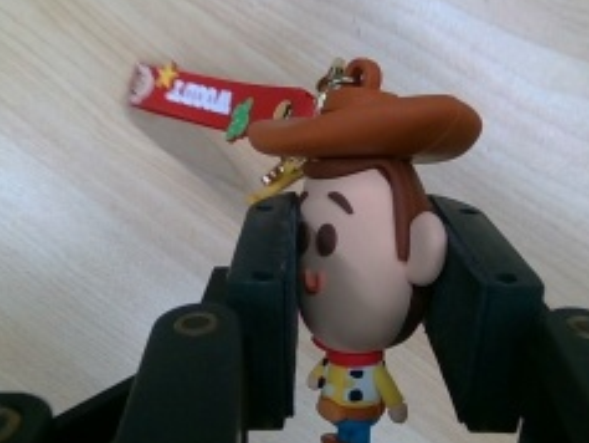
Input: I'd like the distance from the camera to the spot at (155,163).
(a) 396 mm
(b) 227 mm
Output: b
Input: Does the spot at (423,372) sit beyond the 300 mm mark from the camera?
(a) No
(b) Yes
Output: a
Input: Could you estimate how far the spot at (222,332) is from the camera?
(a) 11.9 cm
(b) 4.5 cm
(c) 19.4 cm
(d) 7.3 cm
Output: d
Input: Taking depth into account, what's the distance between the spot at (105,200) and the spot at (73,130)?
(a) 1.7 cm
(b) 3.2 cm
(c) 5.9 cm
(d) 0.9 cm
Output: b
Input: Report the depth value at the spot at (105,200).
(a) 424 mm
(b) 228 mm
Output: b
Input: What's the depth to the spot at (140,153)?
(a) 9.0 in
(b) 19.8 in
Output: a
